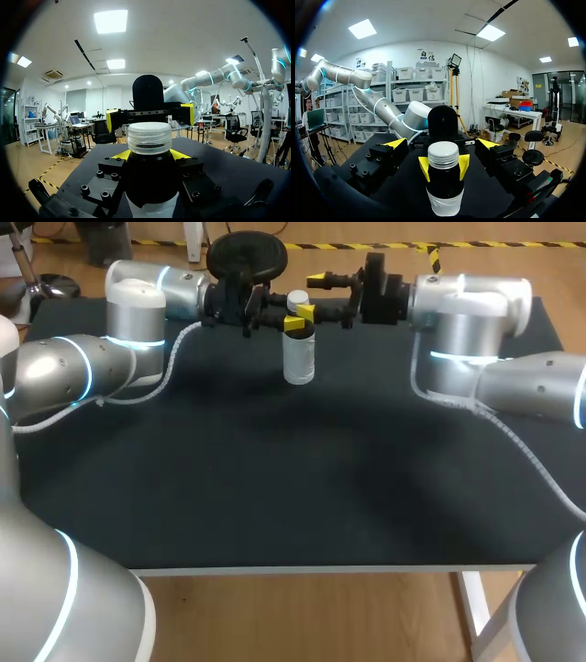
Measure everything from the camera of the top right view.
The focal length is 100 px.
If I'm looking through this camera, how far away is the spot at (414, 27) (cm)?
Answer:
It's about 144.9 cm away.
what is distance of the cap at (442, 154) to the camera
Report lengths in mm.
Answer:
98 mm, roughly.
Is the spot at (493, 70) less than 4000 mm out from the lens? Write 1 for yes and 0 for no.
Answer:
1
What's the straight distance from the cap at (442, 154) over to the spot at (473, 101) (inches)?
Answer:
Close to 98.5 in.
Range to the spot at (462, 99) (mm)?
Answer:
It's 2391 mm away.
